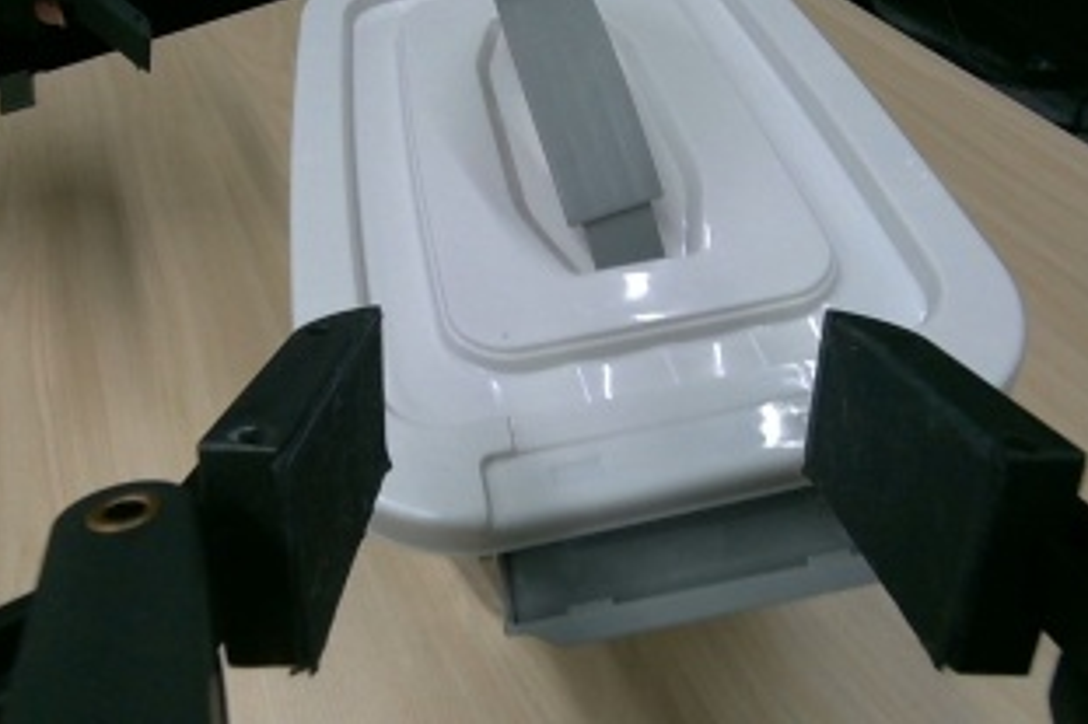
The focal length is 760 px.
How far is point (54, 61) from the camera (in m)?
0.555
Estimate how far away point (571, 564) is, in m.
0.166
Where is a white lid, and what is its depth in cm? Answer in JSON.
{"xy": [624, 201], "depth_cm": 18.3}
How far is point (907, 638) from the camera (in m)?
0.250
